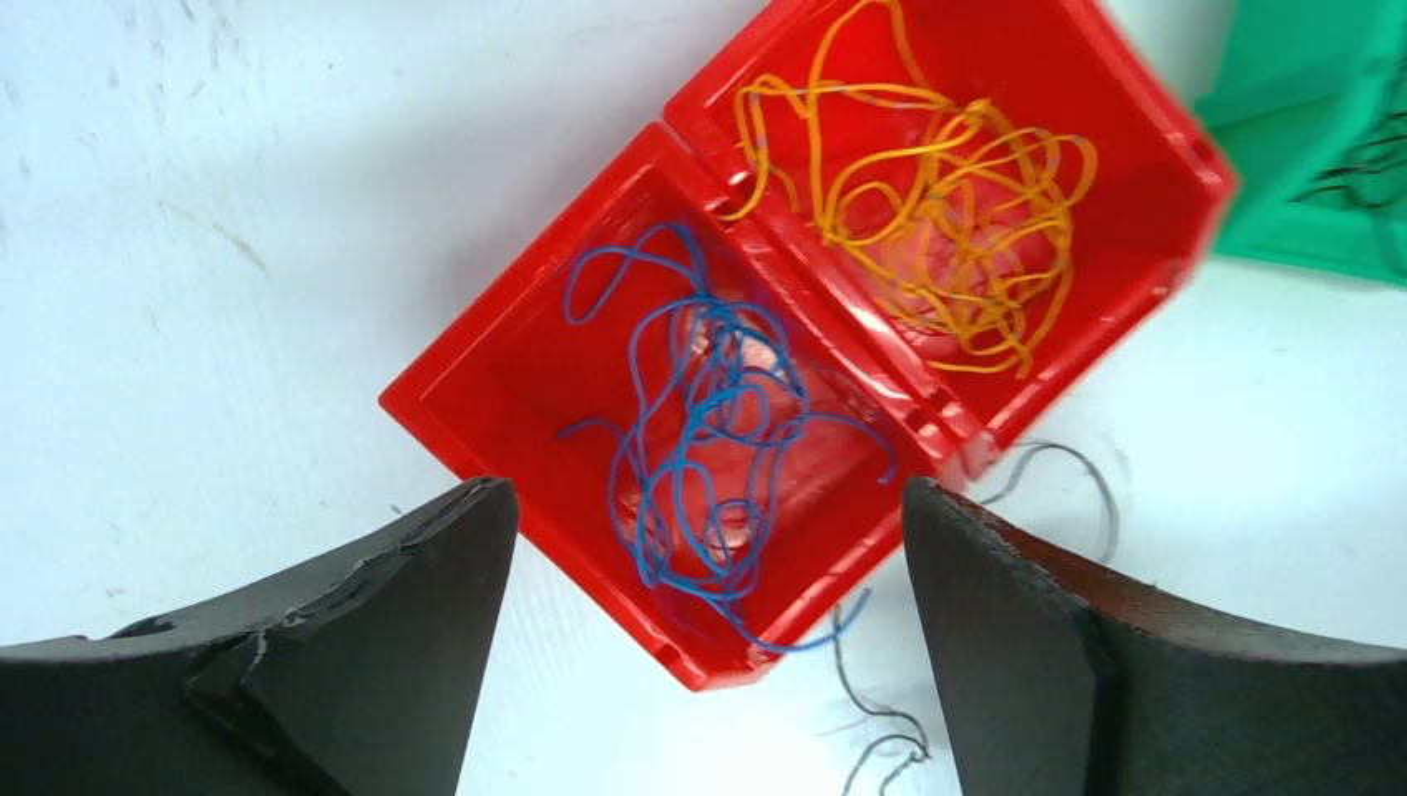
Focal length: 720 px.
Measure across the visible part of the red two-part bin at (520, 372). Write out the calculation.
Actual span ≈ 15.4 cm
Edge pixels: (660, 121), (988, 461)
Span in the image = √((988 - 660)² + (461 - 121)²) = 472 px
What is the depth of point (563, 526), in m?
0.235
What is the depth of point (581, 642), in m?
0.319
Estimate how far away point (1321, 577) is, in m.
0.343
